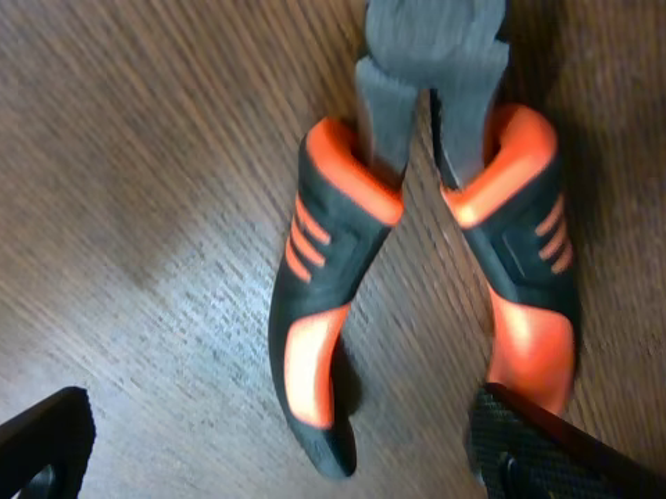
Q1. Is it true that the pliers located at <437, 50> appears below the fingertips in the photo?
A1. no

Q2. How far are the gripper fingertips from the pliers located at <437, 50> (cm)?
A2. 7.3 cm

